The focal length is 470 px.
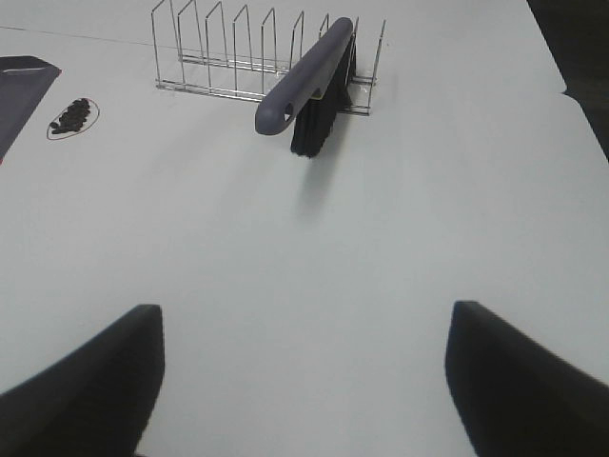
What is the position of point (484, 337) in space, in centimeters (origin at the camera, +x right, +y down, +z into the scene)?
(3.7, 2.6, 9.9)

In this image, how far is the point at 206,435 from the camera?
344 mm

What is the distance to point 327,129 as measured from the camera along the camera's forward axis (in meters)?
0.598

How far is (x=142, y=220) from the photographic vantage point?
0.486 metres

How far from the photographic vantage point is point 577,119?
2.152ft

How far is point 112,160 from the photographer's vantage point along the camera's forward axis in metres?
0.548

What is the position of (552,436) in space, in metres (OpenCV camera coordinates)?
(0.039, 0.035, 0.075)

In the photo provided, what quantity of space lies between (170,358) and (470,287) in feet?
0.902

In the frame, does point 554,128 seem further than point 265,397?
Yes

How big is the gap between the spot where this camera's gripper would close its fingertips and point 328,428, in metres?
0.266

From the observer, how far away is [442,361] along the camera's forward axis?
395 mm

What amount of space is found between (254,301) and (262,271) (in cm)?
3.4

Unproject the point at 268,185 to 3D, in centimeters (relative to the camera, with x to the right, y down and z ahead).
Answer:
(-4.1, -3.0, 53.4)

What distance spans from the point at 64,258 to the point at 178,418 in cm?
19.5

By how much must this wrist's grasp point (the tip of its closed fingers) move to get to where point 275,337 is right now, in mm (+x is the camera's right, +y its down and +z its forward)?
(-25, 74, 281)

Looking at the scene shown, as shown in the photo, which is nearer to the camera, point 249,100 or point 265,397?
point 265,397

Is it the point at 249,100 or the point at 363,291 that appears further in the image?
the point at 249,100

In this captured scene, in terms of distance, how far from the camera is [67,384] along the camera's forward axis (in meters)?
0.081

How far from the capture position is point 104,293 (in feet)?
1.384

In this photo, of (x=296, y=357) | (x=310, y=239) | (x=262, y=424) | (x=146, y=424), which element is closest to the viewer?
(x=146, y=424)

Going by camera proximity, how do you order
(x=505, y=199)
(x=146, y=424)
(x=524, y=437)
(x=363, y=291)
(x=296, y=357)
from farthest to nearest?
(x=505, y=199) > (x=363, y=291) > (x=296, y=357) > (x=146, y=424) > (x=524, y=437)

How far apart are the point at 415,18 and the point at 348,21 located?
0.938 feet

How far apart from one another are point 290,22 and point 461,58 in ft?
0.961

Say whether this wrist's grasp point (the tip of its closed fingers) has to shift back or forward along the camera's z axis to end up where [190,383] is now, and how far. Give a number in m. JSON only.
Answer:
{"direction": "forward", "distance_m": 0.250}

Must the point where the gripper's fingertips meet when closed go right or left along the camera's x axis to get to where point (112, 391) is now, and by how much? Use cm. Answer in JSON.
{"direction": "left", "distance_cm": 3.7}

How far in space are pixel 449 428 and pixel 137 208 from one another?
354 mm

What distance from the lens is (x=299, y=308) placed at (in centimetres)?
42.2
